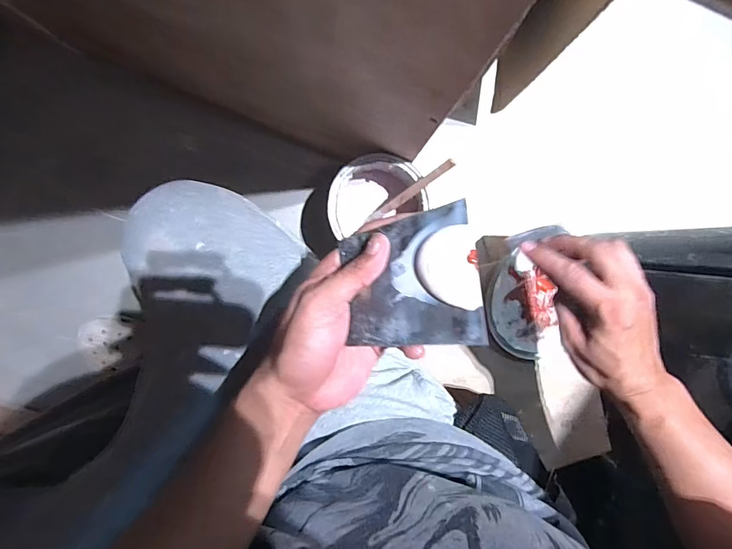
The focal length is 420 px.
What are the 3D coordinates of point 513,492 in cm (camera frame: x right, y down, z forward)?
(12.8, 18.8, 35.3)

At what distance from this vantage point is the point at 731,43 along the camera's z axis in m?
0.878

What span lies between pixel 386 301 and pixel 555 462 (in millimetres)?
437

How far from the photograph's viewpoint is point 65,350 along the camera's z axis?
90.0cm

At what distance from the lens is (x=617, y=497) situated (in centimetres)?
56.1

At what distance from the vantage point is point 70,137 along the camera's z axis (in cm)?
93.0

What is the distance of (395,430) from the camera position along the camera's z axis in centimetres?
37.5

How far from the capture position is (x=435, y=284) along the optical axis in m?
0.272

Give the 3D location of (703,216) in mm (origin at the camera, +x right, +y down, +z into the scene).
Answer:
(926, -159, 1065)

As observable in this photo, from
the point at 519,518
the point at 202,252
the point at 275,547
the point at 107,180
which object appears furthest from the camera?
the point at 107,180

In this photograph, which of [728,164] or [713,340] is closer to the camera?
[713,340]

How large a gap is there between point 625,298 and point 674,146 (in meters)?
1.000

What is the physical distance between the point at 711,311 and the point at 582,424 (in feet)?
0.735

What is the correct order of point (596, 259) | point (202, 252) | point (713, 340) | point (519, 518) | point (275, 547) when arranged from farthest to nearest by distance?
point (713, 340) → point (202, 252) → point (596, 259) → point (275, 547) → point (519, 518)

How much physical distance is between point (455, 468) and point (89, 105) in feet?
3.287

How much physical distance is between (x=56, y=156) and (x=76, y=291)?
0.284 m

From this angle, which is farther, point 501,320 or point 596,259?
point 501,320

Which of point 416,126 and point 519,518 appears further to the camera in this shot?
point 416,126

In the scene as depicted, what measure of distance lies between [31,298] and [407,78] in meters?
0.843

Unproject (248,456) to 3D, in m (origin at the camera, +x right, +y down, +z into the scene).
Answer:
(-0.077, 0.122, 0.293)

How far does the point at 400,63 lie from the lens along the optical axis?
365mm

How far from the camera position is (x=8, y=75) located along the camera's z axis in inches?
32.69

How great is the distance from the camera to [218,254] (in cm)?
38.7
